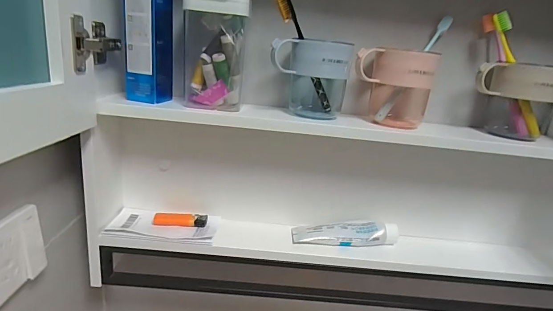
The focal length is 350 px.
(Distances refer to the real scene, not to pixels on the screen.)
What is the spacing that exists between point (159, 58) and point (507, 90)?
472 mm

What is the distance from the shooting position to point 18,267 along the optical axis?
383 mm

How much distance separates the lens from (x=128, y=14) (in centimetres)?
43.0

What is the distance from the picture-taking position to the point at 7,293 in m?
0.372

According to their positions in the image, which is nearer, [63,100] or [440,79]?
[63,100]

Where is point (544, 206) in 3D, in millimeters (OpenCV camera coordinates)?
(421, 81, 543)

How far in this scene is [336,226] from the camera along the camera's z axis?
54.4 cm

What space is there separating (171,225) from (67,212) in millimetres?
140

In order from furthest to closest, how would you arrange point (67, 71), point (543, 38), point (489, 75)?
point (543, 38) → point (489, 75) → point (67, 71)

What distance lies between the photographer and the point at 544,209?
1.787 feet

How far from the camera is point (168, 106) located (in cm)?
46.4

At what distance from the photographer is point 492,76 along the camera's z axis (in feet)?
1.622

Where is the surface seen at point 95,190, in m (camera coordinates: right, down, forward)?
(-0.248, 0.048, 0.474)

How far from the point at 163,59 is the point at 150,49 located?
27mm

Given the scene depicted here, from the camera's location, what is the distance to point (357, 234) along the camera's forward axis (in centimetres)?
53.8

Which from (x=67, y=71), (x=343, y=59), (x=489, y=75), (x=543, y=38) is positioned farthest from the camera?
(x=543, y=38)

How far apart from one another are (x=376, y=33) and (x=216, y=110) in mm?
294

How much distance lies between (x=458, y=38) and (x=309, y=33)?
0.754 ft

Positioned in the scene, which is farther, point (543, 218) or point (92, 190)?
point (543, 218)

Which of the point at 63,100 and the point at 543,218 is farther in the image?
the point at 543,218

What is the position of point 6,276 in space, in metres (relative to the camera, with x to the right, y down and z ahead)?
(-0.289, 0.129, 0.368)

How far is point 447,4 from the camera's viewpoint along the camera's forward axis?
50.1 cm

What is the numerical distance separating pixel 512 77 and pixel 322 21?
0.289m
